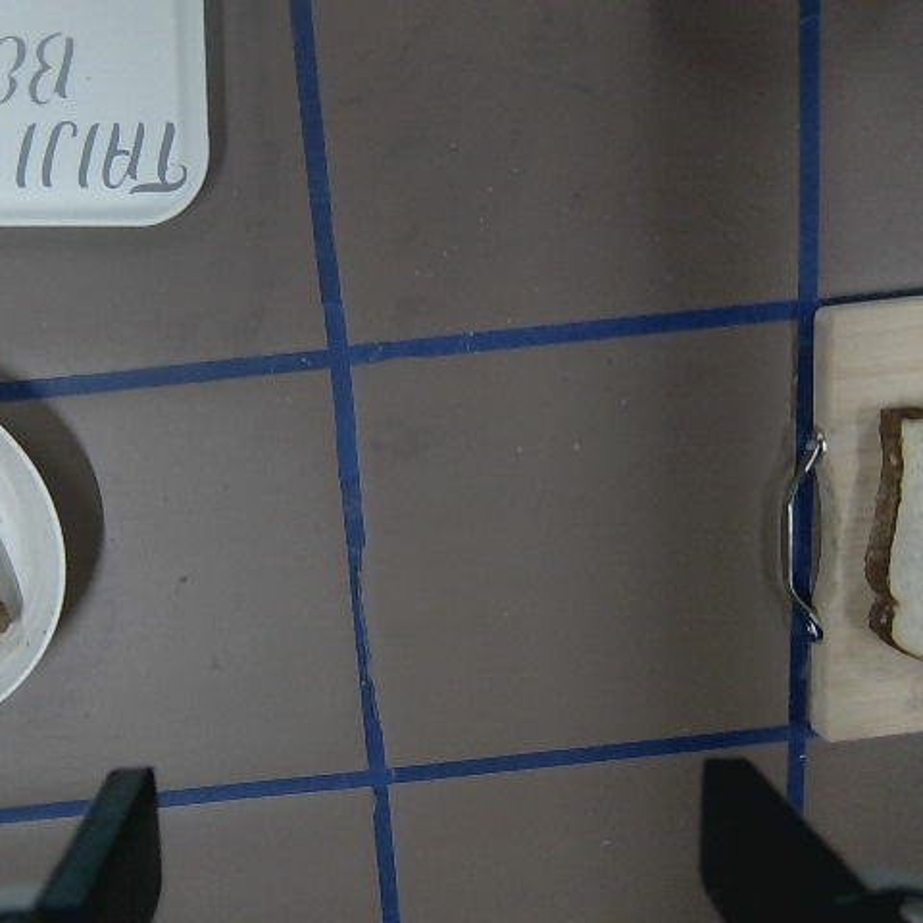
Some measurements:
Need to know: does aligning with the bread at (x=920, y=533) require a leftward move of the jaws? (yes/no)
no
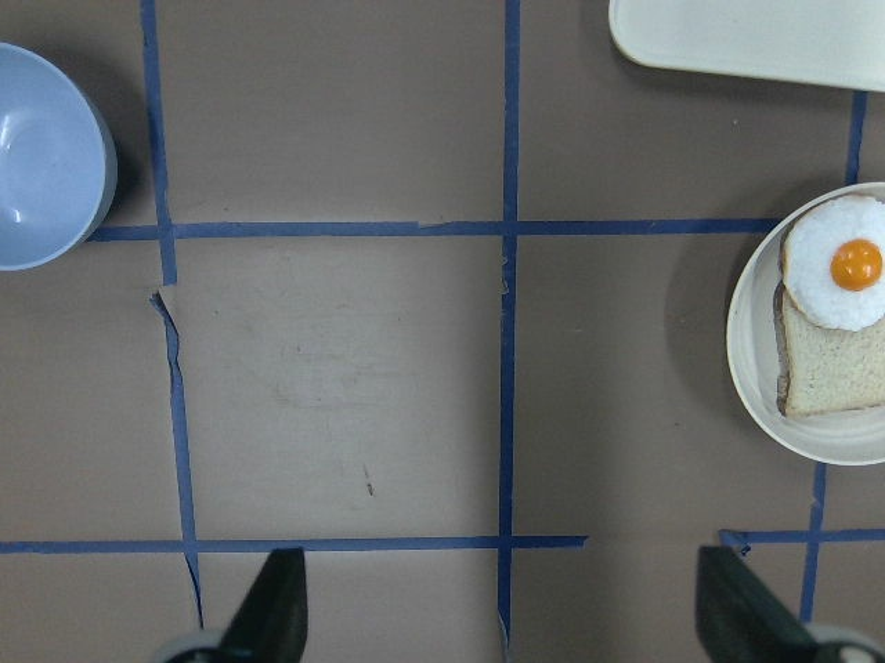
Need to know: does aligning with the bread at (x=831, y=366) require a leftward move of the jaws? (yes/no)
no
